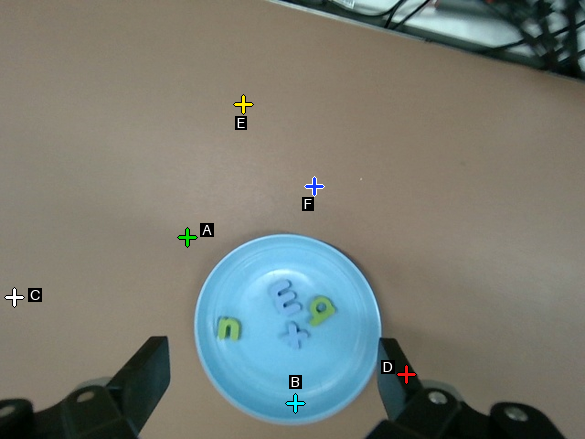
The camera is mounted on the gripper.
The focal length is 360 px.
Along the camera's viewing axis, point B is 383 millimeters out.
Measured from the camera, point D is 119 millimeters away.
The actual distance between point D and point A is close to 336 millimeters.
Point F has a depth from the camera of 397 millimeters.
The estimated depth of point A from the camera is 411 millimeters.
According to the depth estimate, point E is 407 millimeters from the camera.
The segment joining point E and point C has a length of 368 millimeters.
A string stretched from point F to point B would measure 239 millimeters.
